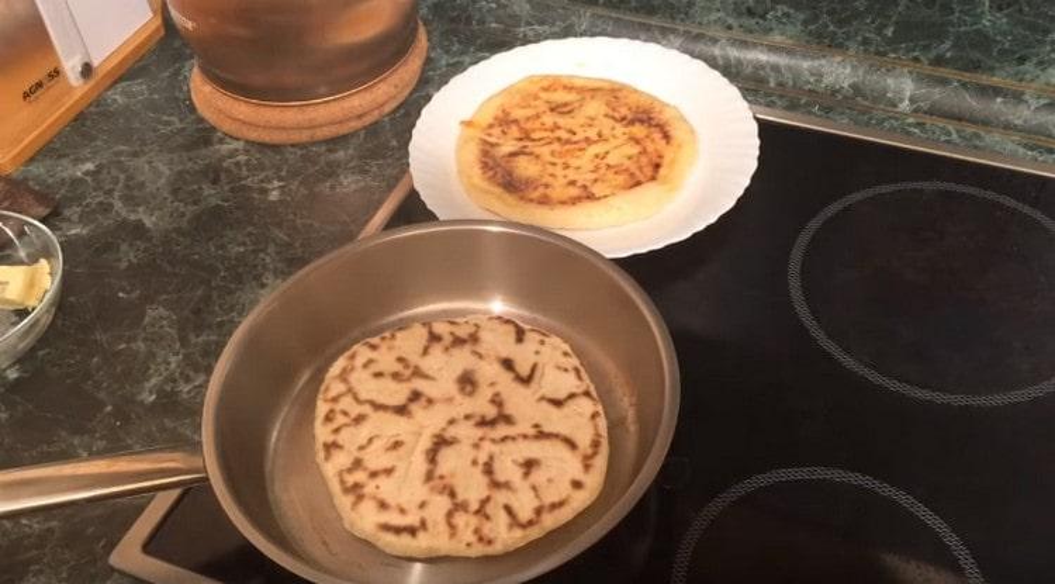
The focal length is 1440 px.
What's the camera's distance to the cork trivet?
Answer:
109.8 centimeters.
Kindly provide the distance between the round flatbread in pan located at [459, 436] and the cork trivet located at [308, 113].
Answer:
34.4 centimeters.
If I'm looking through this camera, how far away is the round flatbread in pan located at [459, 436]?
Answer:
86.9 centimeters.
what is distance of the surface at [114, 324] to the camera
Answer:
98.6 centimeters.
